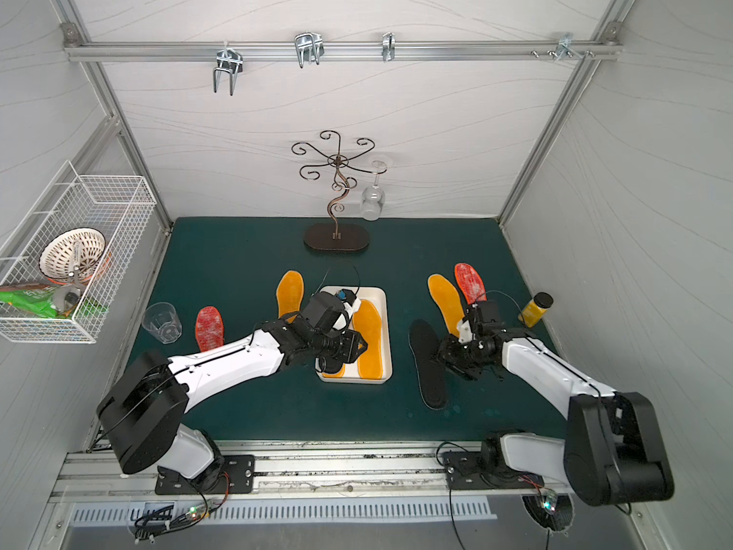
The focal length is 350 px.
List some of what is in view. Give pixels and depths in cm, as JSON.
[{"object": "hanging wine glass", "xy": [375, 200], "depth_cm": 99.6}, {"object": "yellow bottle black cap", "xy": [534, 310], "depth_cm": 93.2}, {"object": "white wire basket", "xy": [57, 275], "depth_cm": 65.4}, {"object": "clear plastic cup", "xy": [161, 319], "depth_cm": 95.7}, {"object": "green plastic item", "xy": [41, 299], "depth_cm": 56.2}, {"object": "white plastic strainer", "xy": [73, 254], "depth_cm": 65.3}]
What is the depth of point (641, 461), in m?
0.43
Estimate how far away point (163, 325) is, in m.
0.97
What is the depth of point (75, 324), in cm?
55.9
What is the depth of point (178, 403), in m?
0.42
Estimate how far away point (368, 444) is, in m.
0.82
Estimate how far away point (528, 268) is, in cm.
116.1
